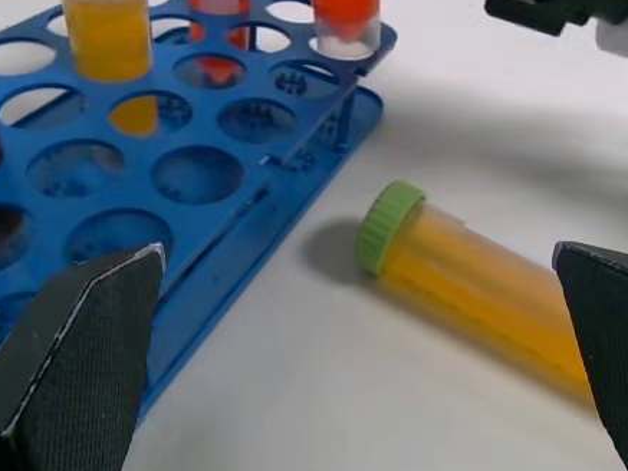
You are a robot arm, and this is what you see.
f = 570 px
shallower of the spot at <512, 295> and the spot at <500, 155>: The spot at <512, 295>
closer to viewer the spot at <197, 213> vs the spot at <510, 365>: The spot at <197, 213>
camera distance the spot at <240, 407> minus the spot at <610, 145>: -11.4 cm
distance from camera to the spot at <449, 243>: 19.3 cm
